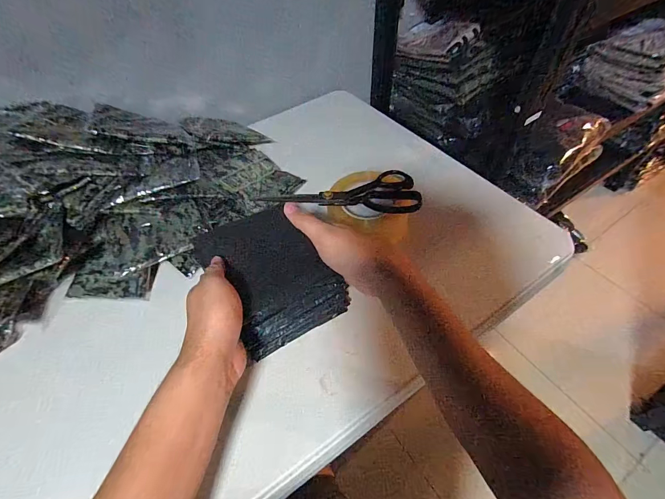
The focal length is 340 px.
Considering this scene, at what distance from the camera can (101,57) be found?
0.51m

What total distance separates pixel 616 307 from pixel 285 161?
1192 mm

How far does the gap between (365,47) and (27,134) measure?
2.227 feet

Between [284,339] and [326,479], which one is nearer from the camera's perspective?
[284,339]

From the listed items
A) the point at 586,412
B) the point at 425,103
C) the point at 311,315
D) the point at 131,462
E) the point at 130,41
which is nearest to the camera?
the point at 131,462

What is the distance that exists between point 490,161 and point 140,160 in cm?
66.2

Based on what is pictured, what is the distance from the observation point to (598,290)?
1.20 meters

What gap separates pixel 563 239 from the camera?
49.2 cm

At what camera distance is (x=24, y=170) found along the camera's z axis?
1.398 ft

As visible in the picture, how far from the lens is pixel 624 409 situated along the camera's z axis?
1045 mm

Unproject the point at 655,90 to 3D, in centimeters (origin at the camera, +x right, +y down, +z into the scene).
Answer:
(80.8, -39.7, 85.2)

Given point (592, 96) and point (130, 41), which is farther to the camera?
point (592, 96)

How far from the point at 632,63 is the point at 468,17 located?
46.9 centimetres

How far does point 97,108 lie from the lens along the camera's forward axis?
1.760 feet

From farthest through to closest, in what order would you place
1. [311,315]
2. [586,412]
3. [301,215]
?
1. [586,412]
2. [311,315]
3. [301,215]

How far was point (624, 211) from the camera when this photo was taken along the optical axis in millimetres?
1611

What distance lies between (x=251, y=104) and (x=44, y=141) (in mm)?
377

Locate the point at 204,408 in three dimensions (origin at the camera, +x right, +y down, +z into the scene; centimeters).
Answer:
(-10.1, 12.6, 26.7)

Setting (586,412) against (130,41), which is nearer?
(130,41)

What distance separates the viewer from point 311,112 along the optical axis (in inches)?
28.84

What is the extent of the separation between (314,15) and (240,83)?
218mm

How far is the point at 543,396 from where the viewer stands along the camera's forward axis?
109.5 centimetres

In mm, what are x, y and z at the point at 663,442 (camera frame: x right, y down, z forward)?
(916, 533, 951)
